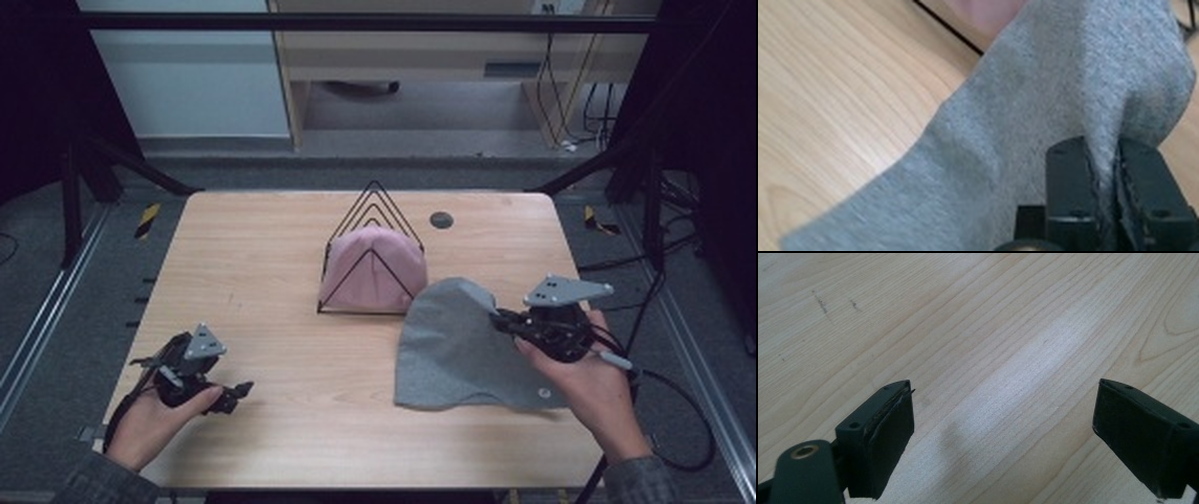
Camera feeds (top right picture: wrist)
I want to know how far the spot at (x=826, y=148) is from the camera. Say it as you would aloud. Three hundred seven millimetres.
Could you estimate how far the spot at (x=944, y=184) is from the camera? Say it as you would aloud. Two hundred fifty-eight millimetres.
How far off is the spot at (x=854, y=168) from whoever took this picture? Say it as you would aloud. Two hundred ninety-six millimetres.
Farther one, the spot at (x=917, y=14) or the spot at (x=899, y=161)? The spot at (x=917, y=14).
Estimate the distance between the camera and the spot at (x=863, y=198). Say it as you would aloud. Two hundred seventy-three millimetres.
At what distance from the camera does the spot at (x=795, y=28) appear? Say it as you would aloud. Three hundred seventy-two millimetres.
